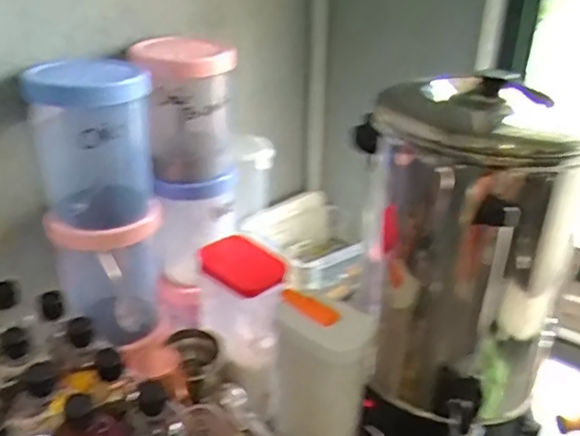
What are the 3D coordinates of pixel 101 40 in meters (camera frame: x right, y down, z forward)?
(-0.237, -0.222, 0.729)

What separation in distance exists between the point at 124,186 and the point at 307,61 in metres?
0.57

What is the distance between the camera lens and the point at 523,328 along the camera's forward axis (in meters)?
1.01

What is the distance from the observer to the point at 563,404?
104.8cm

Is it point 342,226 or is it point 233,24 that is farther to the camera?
point 342,226

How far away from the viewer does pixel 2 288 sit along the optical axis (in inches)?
27.33

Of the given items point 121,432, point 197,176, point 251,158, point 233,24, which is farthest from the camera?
point 233,24

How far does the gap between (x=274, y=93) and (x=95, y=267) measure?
23.17 inches

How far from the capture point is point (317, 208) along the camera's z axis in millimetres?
1260

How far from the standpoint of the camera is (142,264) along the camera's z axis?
0.80 meters

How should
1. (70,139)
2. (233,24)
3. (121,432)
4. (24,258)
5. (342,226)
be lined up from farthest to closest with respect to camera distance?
1. (342,226)
2. (233,24)
3. (24,258)
4. (70,139)
5. (121,432)

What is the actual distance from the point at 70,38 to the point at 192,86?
0.16 meters

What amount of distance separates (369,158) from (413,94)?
9.1 cm

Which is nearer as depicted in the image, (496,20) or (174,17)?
(174,17)

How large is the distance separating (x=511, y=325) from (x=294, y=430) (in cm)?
43.3

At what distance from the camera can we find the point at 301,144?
4.177ft

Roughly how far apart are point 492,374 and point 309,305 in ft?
1.25

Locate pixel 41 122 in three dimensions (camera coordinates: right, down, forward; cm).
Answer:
(-28.0, -10.7, 65.4)

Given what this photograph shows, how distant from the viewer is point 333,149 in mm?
1236

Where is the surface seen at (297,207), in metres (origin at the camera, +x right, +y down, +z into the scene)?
(0.017, -0.022, 1.251)

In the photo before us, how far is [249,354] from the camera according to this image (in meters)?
0.81

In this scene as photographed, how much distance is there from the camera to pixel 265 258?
80.1 centimetres

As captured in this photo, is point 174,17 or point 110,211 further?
point 174,17
